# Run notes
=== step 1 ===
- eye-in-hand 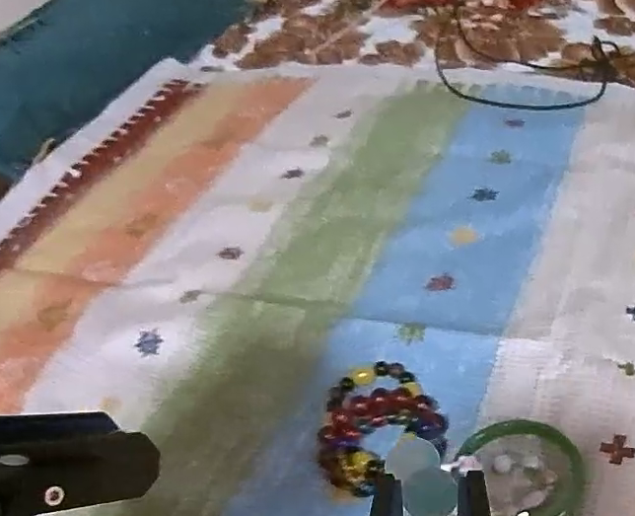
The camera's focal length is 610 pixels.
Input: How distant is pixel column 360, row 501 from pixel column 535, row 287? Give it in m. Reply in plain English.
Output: Between pixel column 535, row 287 and pixel column 360, row 501, the distance is 0.192 m.
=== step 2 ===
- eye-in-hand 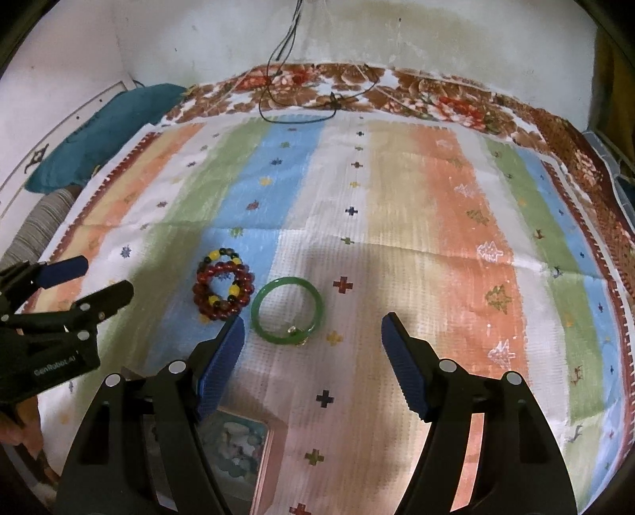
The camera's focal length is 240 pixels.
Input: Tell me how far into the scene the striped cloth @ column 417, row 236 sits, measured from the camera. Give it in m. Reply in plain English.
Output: By my estimate, the striped cloth @ column 417, row 236 is 0.281 m from the camera.
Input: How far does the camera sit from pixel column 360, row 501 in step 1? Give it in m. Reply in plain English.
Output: Pixel column 360, row 501 in step 1 has a depth from the camera of 0.308 m.
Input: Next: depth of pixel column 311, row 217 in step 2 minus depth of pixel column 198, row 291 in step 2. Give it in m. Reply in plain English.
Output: Relative to pixel column 198, row 291 in step 2, pixel column 311, row 217 in step 2 is further back by 0.058 m.
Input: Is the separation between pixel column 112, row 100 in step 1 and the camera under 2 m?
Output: yes
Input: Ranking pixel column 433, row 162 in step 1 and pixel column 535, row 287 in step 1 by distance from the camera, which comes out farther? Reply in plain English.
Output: Of pixel column 433, row 162 in step 1 and pixel column 535, row 287 in step 1, the one farther from the camera is pixel column 433, row 162 in step 1.
